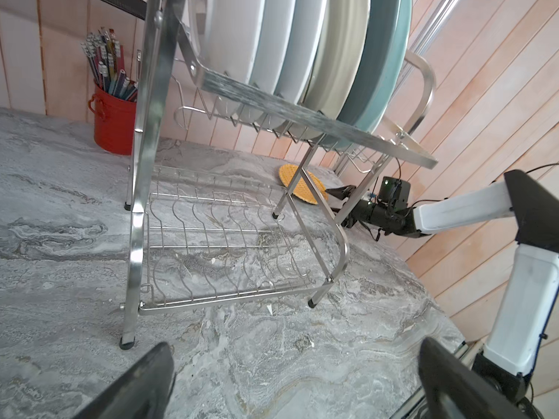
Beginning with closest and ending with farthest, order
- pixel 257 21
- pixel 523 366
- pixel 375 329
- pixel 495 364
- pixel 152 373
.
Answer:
pixel 152 373, pixel 257 21, pixel 523 366, pixel 495 364, pixel 375 329

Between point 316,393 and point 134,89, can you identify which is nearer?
point 316,393

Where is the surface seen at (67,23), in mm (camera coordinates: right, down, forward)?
(-385, -319, 483)

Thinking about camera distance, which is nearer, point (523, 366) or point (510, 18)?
point (523, 366)

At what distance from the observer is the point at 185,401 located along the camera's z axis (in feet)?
1.007

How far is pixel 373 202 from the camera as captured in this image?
648 mm

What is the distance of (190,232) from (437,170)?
2.507 feet

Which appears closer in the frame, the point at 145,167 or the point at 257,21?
the point at 257,21

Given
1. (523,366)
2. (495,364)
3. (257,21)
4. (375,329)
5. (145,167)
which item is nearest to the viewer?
(257,21)

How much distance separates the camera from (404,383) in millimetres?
461

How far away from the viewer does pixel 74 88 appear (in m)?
0.546

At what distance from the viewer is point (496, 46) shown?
2.188 ft

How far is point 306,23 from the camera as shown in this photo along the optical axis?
170mm

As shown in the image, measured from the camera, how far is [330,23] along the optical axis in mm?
201

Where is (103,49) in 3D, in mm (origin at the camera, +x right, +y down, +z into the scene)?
(-291, -249, 435)

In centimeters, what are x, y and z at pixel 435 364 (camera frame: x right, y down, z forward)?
(5.3, 4.9, 8.1)

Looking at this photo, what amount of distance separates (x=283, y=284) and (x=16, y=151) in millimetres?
509

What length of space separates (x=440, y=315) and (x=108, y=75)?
930 millimetres

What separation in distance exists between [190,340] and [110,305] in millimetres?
115

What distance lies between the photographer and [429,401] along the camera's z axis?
8.4 cm

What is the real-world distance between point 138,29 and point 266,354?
0.632m

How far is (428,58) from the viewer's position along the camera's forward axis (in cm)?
80.8

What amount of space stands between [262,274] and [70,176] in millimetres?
375
